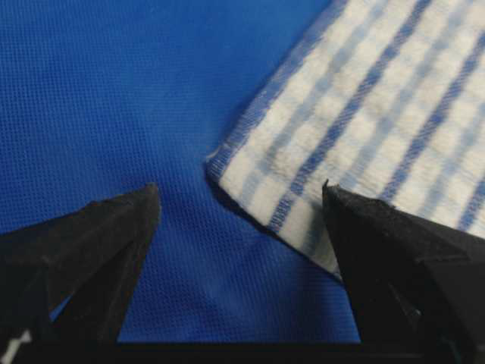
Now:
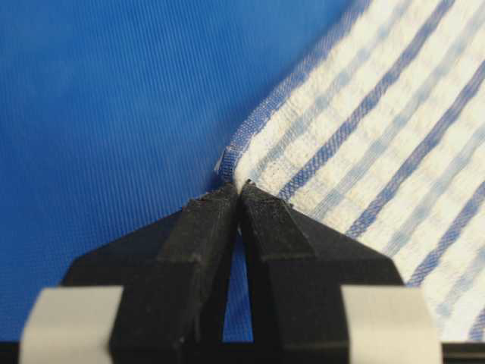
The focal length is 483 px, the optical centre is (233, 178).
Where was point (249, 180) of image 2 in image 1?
moved
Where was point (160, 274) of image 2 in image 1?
on the gripper
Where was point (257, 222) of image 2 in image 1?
on the gripper
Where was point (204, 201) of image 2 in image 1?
on the gripper
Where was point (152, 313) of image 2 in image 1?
on the gripper
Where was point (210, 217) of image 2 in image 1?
on the gripper
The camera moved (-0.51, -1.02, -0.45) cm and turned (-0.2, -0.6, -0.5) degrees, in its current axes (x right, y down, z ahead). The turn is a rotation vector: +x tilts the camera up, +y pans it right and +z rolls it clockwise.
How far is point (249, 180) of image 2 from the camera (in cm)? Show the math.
Same point in image 1: it moved, so can't triangulate
Estimated depth ≈ 16.0 cm
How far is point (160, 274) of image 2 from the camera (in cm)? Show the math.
Same point in image 1: it moves with the camera, so can't triangulate
Estimated depth ≈ 8.3 cm
